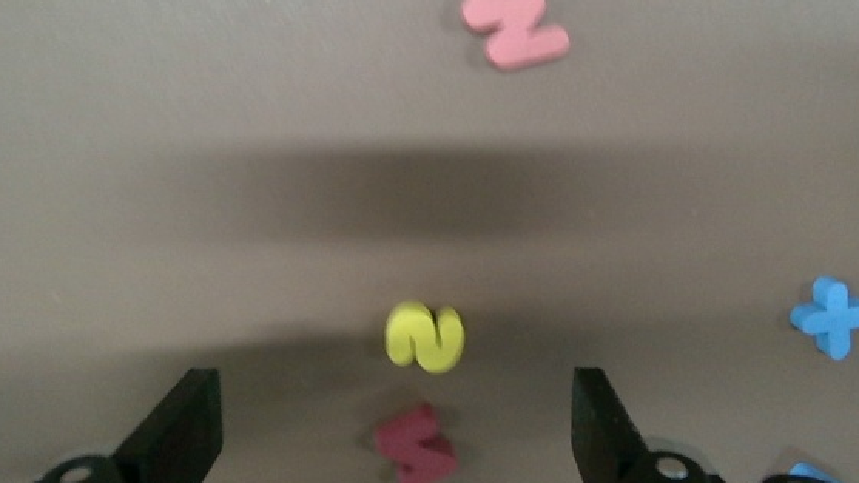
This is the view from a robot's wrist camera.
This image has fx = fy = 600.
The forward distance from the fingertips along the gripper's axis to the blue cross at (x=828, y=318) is 5 cm.
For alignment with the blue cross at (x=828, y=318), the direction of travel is right.
